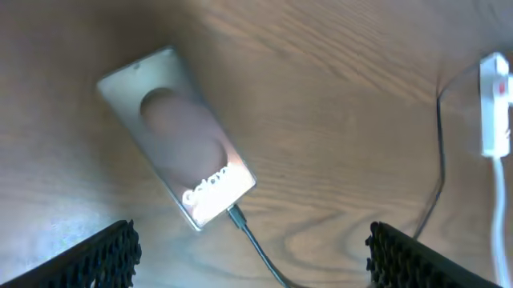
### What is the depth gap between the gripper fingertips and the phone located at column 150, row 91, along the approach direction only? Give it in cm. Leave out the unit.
16

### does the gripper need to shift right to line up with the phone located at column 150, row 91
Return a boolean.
False

